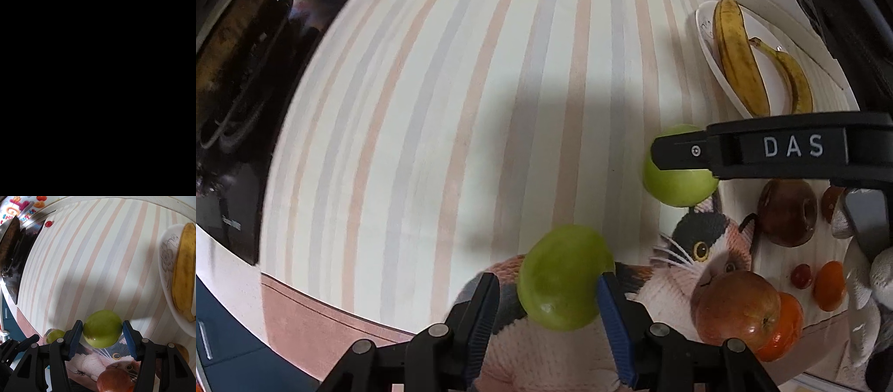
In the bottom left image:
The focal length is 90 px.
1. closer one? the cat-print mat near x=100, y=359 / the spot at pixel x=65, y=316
The cat-print mat near x=100, y=359
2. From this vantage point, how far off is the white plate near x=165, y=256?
109 mm
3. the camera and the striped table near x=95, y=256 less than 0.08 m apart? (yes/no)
No
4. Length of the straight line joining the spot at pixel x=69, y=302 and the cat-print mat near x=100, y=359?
135 mm
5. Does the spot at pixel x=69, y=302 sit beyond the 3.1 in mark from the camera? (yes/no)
Yes
